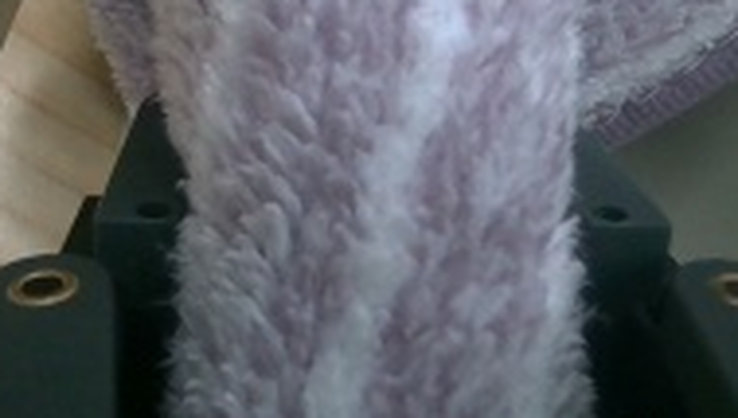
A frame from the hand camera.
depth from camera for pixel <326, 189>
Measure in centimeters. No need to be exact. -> That's 7 centimeters.
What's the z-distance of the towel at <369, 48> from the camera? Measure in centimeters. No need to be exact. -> It's about 7 centimeters away.
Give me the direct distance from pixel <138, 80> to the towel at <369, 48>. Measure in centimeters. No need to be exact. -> Close to 4 centimeters.
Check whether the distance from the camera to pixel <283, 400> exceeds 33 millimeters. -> yes
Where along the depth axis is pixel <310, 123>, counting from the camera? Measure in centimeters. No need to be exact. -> Approximately 7 centimeters.
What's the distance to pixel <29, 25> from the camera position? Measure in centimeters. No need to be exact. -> The depth is 13 centimeters.
